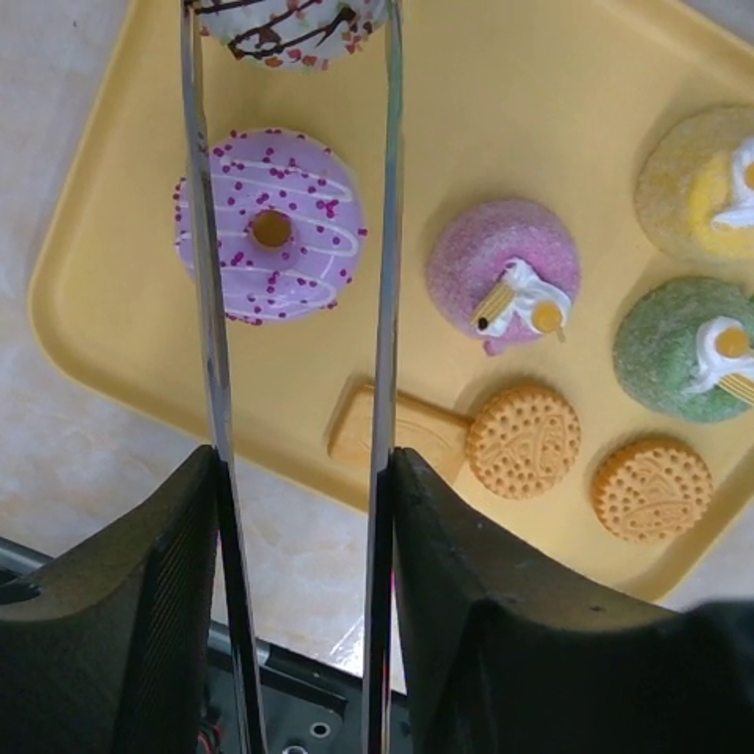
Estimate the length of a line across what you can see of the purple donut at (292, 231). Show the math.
Actual size ≈ 6.4 cm
Opposite edges: (282, 129), (300, 318)
Size in the image = √((300 − 282)² + (318 − 129)²) = 190 px
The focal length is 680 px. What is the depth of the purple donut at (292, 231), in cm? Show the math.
Distance from the camera = focal length × actual size / size in the image = 680 × 6.4 / 190 = 22.9 cm
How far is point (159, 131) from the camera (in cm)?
25.1
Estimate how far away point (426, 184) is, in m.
0.26
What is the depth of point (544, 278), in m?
0.24
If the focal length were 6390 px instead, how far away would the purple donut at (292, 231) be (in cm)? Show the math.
Distance from the camera = focal length × actual size / size in the image = 6390 × 6.4 / 190 = 215.2 cm
